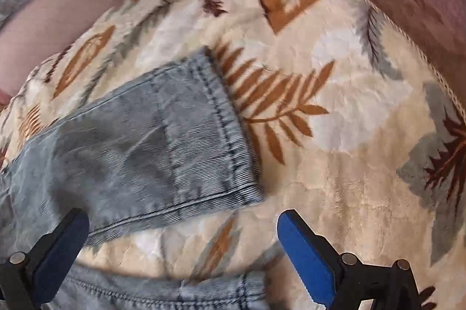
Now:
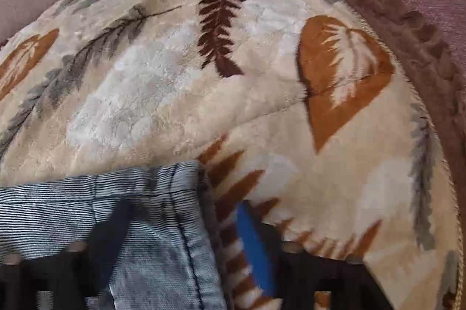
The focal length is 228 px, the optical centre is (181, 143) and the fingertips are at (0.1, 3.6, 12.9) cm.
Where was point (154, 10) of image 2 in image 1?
out of view
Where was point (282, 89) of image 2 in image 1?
[250, 13]
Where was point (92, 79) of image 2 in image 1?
[146, 38]
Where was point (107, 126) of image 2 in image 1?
[158, 53]
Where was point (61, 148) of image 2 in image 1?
[132, 72]
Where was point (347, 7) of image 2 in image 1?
out of view
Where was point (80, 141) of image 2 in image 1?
[143, 64]
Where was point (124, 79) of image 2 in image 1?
[164, 33]
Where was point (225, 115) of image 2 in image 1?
[219, 30]
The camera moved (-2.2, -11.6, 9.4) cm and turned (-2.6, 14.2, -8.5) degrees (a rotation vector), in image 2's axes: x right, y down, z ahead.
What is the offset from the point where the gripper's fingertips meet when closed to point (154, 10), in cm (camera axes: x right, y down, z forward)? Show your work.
Match in image 1: out of view, so can't triangulate
Depth by eye ≈ 19.6 cm
Right of the camera ≈ -2.7 cm
Down from the camera ≈ -13.2 cm
Offset = (right, down, depth) - fingertips = (-2.7, -13.2, 19.6) - (0.1, 3.6, 12.9) = (-2.8, -16.8, 6.7) cm
Is that point where the fingertips would close? no
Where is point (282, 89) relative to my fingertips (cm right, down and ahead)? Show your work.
Match in image 1: (250, 13)
Lens distortion: too large to triangulate
Depth by eye ≈ 14.1 cm
Right of the camera ≈ 6.9 cm
Down from the camera ≈ -3.7 cm
Offset = (right, down, depth) - fingertips = (6.9, -3.7, 14.1) - (0.1, 3.6, 12.9) = (6.8, -7.3, 1.2) cm
Is that point where the fingertips would close? no
